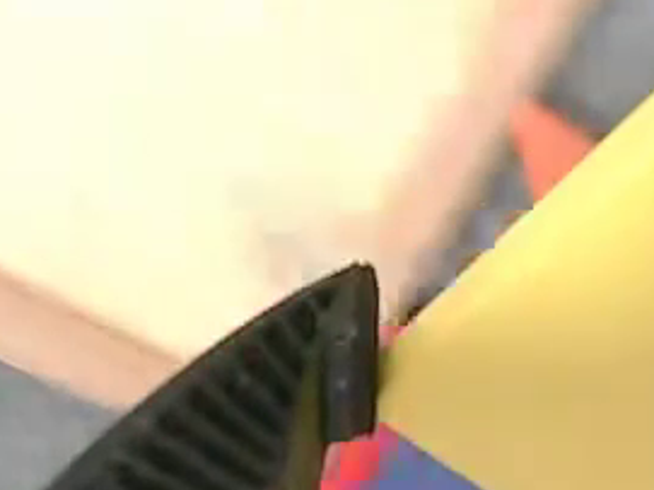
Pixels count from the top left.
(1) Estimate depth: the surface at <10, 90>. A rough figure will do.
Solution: 190mm
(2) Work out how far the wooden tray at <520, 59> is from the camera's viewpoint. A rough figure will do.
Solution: 183mm
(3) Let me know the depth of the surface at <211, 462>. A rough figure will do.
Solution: 99mm
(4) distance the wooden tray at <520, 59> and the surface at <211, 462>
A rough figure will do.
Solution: 106mm
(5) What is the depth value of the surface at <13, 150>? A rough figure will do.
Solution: 193mm
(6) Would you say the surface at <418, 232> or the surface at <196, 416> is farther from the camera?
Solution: the surface at <418, 232>
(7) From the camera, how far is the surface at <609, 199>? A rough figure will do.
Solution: 103mm
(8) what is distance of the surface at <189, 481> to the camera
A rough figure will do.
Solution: 98mm
